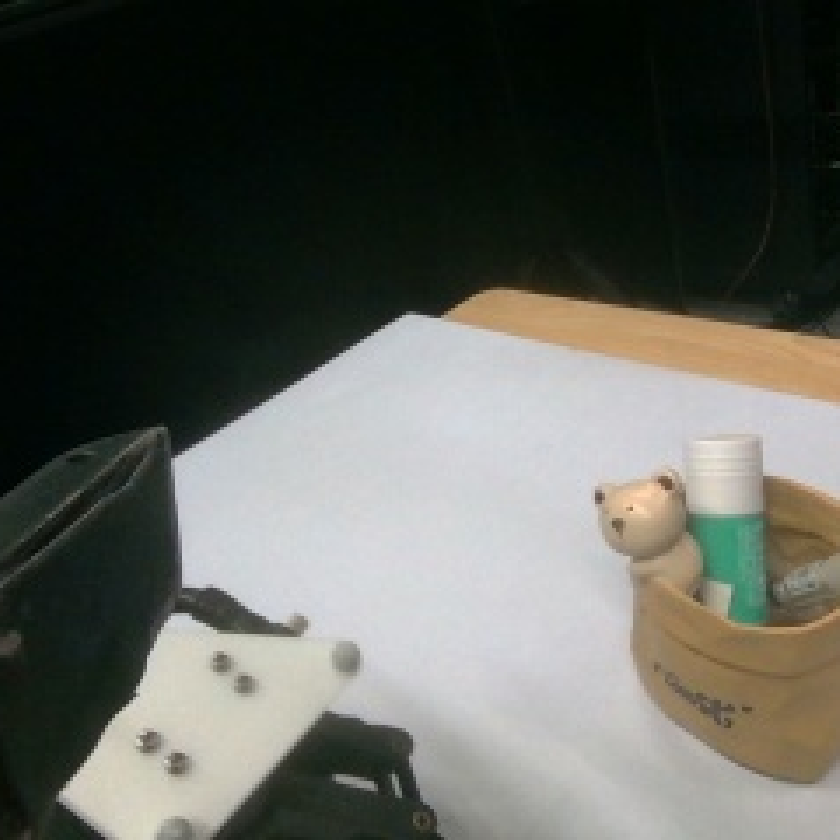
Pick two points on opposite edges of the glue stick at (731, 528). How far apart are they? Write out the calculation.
True size ≈ 2.4 cm
Edge pixels: (692, 530), (765, 527)
Size in pixels = √((765 − 692)² + (530 − 527)²) = 73 px
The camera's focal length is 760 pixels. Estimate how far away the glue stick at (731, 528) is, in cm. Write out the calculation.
Distance = focal length × true size / size in pixels = 760 × 2.4 / 73 = 25.0 cm
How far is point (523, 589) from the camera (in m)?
0.365
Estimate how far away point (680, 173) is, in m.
1.526
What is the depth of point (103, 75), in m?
0.861
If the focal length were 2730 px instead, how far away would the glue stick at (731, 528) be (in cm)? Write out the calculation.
Distance = focal length × true size / size in pixels = 2730 × 2.4 / 73 = 89.8 cm
